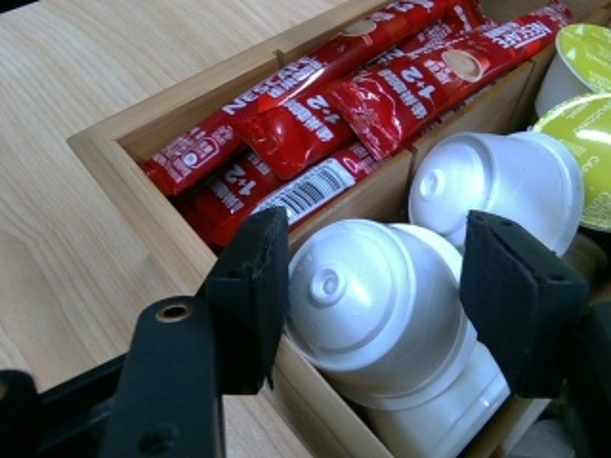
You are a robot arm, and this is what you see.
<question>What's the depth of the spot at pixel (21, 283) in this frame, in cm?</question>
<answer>19.9</answer>
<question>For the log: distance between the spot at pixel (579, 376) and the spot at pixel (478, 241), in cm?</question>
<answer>3.2</answer>
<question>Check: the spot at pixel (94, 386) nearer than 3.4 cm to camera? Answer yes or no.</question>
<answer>no</answer>
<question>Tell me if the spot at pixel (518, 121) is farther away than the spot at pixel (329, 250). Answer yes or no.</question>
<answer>yes</answer>
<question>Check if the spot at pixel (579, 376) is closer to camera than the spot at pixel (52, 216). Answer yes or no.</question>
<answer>yes</answer>
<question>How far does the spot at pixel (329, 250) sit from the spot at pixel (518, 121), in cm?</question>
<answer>13.0</answer>
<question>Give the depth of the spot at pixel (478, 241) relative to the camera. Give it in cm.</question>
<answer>8.3</answer>
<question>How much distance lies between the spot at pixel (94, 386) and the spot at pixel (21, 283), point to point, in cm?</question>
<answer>16.2</answer>
